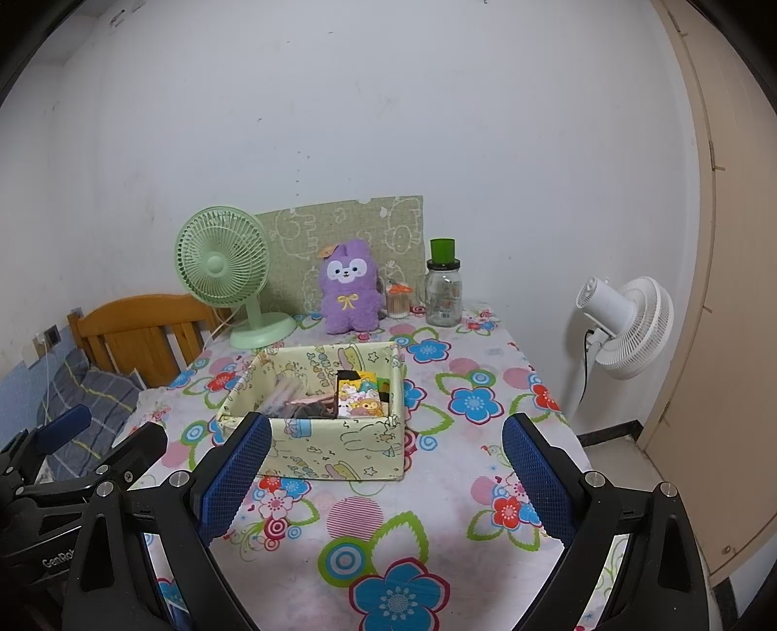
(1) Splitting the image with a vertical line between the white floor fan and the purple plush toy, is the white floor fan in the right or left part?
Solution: right
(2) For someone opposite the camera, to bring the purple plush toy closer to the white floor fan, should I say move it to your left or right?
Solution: left
